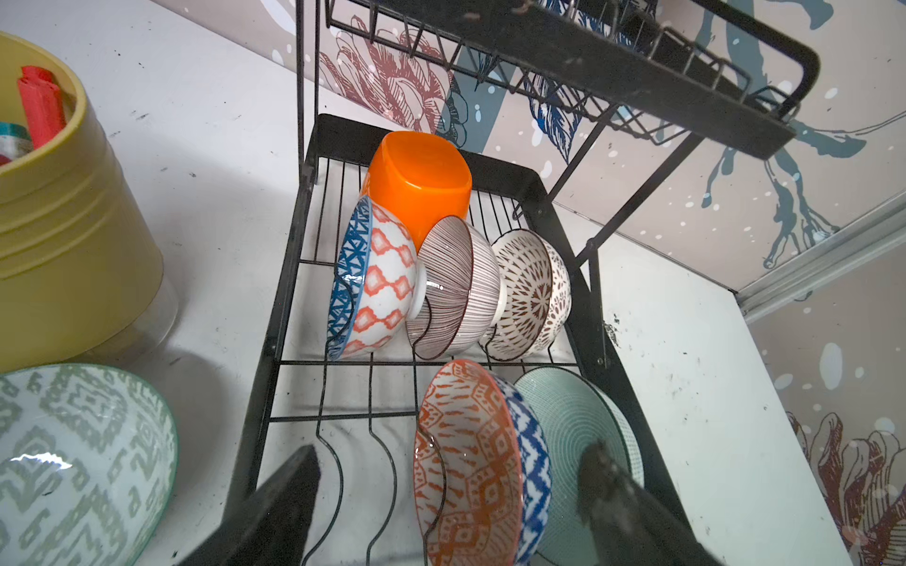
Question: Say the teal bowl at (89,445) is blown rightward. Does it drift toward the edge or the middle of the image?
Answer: The middle.

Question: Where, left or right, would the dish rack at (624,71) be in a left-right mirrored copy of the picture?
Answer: Left.

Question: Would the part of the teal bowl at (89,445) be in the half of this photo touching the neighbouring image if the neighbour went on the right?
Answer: No.

